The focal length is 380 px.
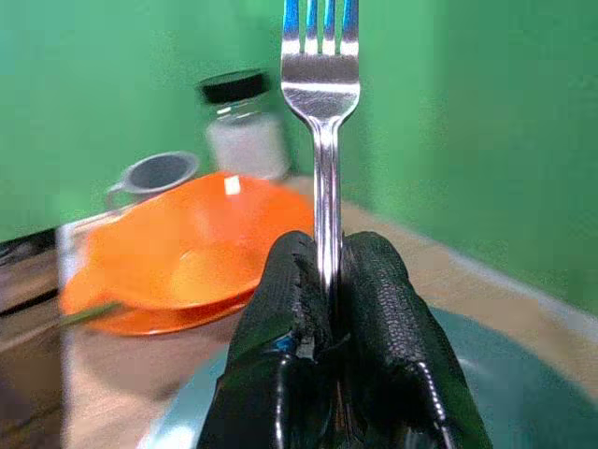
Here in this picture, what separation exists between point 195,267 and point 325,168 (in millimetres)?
266

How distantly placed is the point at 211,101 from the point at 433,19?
0.288 metres

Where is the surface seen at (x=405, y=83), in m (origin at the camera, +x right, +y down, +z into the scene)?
(0.086, -0.110, 0.305)

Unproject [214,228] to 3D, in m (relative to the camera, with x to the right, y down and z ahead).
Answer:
(-0.082, 0.008, 0.371)

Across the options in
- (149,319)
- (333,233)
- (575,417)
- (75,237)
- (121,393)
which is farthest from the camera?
(75,237)

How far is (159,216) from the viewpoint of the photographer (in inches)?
13.95

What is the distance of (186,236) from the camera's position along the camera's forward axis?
361mm

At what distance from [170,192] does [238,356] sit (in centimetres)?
33.1

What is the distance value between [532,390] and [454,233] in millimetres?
148

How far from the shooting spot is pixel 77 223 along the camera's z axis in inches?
21.10

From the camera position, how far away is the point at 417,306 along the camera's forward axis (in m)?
0.067

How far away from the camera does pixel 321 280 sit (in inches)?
3.34

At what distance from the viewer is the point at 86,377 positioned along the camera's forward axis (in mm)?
277

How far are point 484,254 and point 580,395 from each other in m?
0.132

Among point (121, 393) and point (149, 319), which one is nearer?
point (121, 393)

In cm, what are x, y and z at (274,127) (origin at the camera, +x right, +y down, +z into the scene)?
(-3.2, -12.1, 49.5)

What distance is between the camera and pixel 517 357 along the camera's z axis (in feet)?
0.662

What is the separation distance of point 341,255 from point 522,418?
0.164 metres

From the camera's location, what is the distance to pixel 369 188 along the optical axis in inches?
15.55

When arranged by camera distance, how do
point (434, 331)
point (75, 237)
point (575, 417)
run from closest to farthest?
point (434, 331) → point (575, 417) → point (75, 237)

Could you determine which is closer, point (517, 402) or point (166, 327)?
point (517, 402)

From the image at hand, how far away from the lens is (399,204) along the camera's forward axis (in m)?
0.363
